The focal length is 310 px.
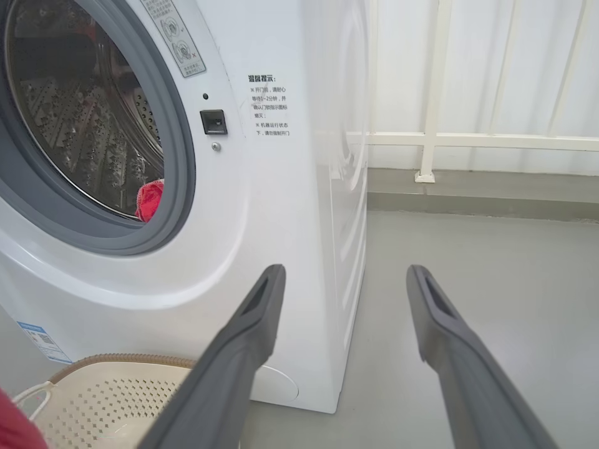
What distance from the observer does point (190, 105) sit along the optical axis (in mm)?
298

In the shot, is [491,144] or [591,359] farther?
[491,144]

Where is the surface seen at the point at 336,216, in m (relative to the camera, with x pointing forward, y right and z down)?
(0.365, 0.043, -0.009)

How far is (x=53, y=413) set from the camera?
44.6cm

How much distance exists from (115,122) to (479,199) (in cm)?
105.4

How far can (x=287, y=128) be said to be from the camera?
0.261 m

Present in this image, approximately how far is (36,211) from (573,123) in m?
1.422

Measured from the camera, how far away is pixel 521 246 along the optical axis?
0.834 m

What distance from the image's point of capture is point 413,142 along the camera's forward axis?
3.643ft

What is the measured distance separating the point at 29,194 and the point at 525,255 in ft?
3.509

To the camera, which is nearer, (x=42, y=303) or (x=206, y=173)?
(x=206, y=173)

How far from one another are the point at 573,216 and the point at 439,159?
19.87 inches

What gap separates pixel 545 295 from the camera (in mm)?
657

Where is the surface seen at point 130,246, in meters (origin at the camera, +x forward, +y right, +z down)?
(0.417, -0.216, 0.029)

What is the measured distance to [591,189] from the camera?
0.948 meters

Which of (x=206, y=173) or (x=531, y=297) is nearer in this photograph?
(x=206, y=173)

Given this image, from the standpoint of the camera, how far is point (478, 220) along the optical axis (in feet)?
3.248

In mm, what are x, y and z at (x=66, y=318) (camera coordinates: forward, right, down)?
(519, -377, 153)

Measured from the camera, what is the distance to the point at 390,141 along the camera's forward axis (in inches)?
44.70

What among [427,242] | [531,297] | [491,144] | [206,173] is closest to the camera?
[206,173]

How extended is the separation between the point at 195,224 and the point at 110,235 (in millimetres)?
165

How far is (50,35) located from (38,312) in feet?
1.539

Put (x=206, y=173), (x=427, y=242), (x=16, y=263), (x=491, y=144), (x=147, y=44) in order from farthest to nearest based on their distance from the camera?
1. (x=491, y=144)
2. (x=427, y=242)
3. (x=16, y=263)
4. (x=206, y=173)
5. (x=147, y=44)
